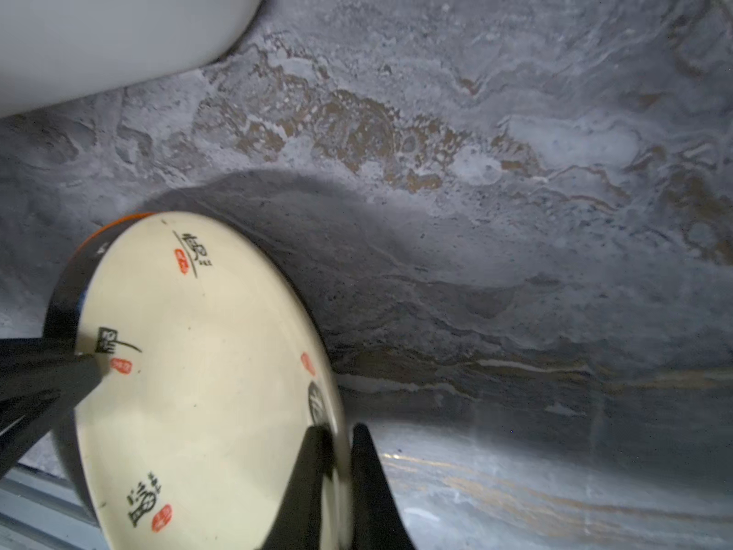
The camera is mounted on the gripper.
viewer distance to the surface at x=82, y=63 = 10.9 cm.
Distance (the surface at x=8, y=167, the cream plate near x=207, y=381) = 19.7 cm.
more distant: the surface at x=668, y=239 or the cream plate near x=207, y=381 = The cream plate near x=207, y=381.
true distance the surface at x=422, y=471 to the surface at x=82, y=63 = 20.8 cm.
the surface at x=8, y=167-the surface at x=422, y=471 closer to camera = The surface at x=422, y=471.
